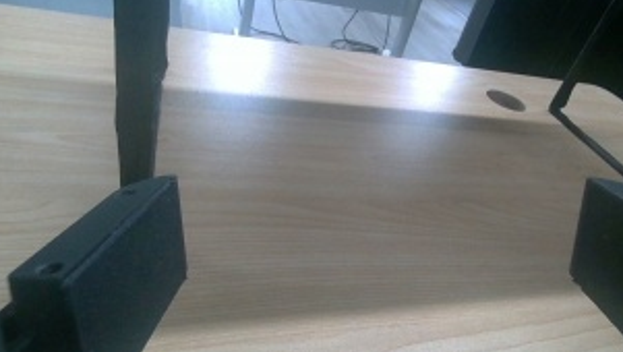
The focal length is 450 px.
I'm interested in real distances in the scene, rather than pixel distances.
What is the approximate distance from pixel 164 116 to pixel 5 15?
0.588 ft

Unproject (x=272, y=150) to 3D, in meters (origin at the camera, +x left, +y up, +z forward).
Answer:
(0.025, 0.017, 0.293)

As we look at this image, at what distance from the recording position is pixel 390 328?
199 mm

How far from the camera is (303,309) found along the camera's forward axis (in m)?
0.198

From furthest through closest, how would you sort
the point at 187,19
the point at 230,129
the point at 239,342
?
1. the point at 187,19
2. the point at 230,129
3. the point at 239,342

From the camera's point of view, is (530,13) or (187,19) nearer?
(530,13)

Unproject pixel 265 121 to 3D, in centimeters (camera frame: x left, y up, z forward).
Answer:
(3.1, 3.9, 32.0)

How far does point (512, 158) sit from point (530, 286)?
143 mm

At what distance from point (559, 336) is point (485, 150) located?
17.5cm

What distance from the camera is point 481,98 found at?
1.465 ft

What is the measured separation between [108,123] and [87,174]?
0.052 m

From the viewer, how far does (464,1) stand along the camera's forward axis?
377.8 centimetres

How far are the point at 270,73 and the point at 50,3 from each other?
147.5 centimetres

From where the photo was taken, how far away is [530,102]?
1.530ft

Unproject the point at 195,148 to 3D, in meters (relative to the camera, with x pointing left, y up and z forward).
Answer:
(0.070, 0.017, 0.278)

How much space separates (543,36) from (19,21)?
59.13 inches

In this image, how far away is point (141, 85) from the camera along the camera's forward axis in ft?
0.522

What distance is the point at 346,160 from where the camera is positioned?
0.301 meters

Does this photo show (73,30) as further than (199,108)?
Yes

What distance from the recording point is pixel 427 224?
0.866 feet

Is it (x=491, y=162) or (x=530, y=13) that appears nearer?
(x=491, y=162)

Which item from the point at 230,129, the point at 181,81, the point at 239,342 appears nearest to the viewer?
the point at 239,342

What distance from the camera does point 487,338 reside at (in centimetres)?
20.4
